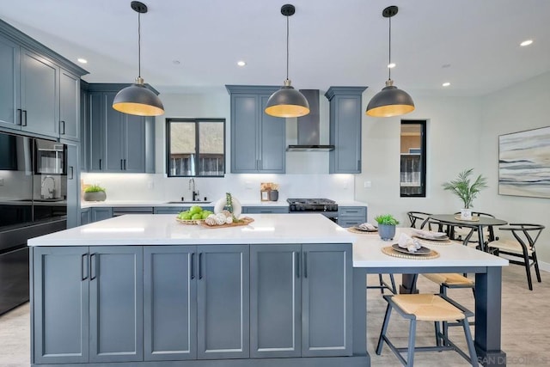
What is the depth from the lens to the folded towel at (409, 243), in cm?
178.9
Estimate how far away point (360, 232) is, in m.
2.332
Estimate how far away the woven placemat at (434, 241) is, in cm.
205.1
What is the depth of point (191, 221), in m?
2.039
